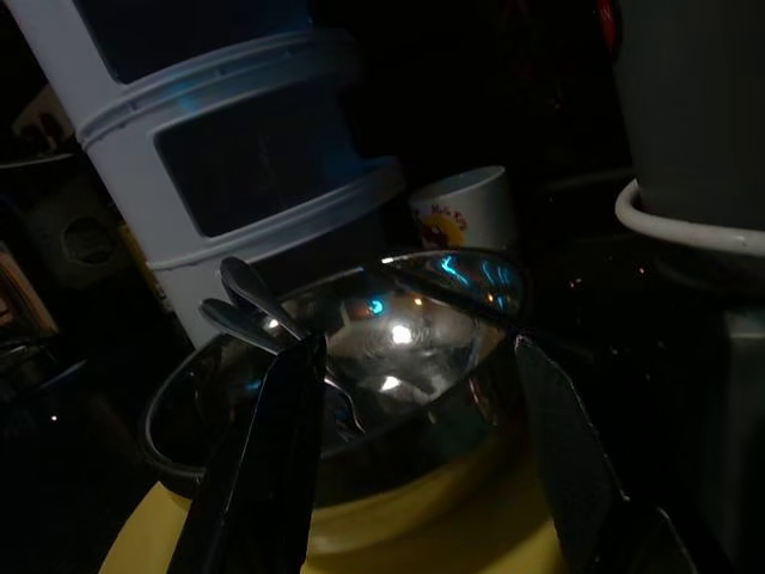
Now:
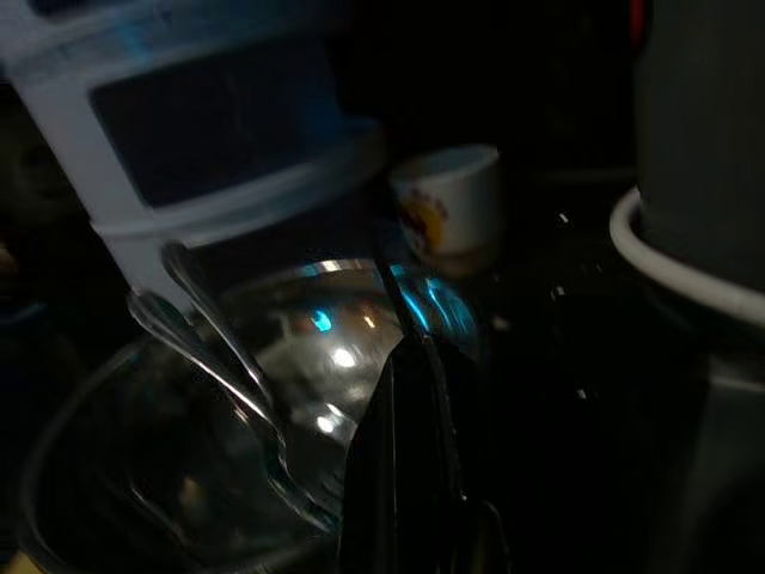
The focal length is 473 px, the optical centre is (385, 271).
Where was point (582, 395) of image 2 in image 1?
[614, 351]
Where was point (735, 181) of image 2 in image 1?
[718, 145]
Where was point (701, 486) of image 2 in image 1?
[737, 414]
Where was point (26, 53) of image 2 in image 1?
[100, 111]
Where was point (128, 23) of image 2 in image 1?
[187, 77]
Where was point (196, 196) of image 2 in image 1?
[243, 222]
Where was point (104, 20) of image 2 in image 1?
[167, 77]
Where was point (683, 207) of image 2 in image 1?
[677, 178]
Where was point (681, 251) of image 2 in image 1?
[683, 217]
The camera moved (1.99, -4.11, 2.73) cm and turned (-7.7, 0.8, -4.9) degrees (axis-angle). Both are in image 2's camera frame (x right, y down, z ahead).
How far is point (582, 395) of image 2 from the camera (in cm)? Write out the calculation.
Same point in image 1: (614, 351)
Lens distortion: small
Without the rotation = (614, 351) rotated by (7.7, -0.8, 4.9) degrees = (598, 305)
Parallax in y = 305 - 395 = -90 px
Pixels from centre = 305 - 271 = 34 px
Depth = (focal length × move down - pixels from centre × move ahead) / parallax = (473 × (-4.11) - 34 × 2.73) / (-90) = (-1944.03 - 92.82) / (-90) = -2036.85 / (-90) = 22.6 cm
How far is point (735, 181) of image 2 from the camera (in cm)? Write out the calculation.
Same point in image 1: (718, 145)
Lens distortion: small
Without the rotation = (718, 145) rotated by (7.7, -0.8, 4.9) degrees = (734, 106)
Parallax in y = 106 - 181 = -75 px
Pixels from centre = 106 - 271 = -165 px
Depth = (focal length × move down - pixels from centre × move ahead) / parallax = (473 × (-4.11) - (-165) × 2.73) / (-75) = (-1944.03 - (-450.45)) / (-75) = -1493.58 / (-75) = 19.9 cm
